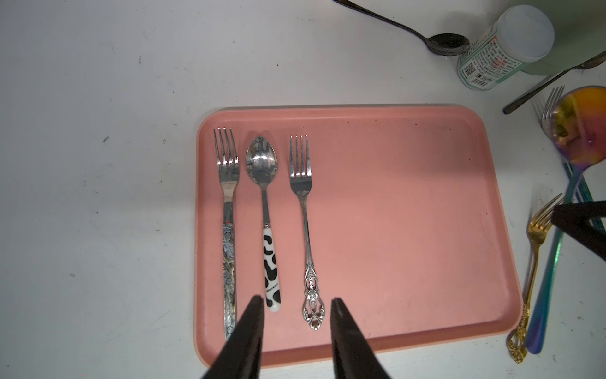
Is the mottled fork at x=228, y=256 positioned to the left or right of the gripper in this frame?
left

the spotted spoon at x=262, y=163 less than 0.077 m from the end effector fingertips
Reply YES or NO.
NO

If the end effector travels 0.05 m straight along where it's pointed, does it stop short of the mottled fork at x=228, y=256? Reply YES or NO.
YES

